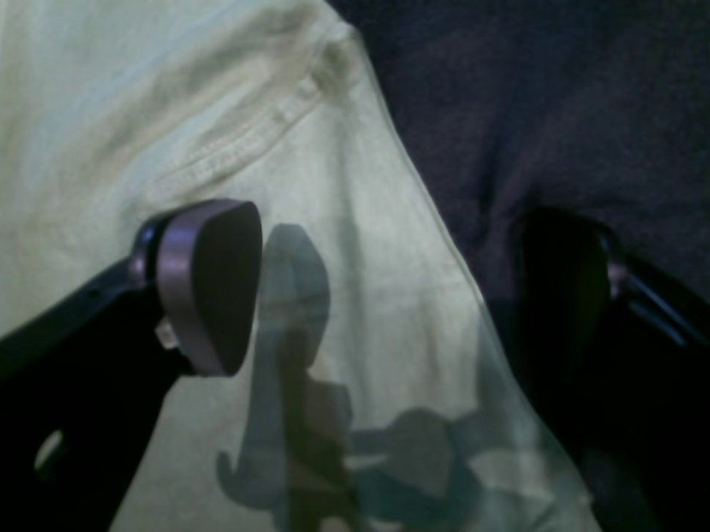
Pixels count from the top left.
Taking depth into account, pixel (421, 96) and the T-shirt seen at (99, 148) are 9.9 cm apart.
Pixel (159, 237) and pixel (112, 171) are 7.2 cm apart.
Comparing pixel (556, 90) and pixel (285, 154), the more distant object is pixel (285, 154).
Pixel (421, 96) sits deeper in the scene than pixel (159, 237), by 4.9 cm.
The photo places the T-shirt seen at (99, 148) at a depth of 13.0 cm.
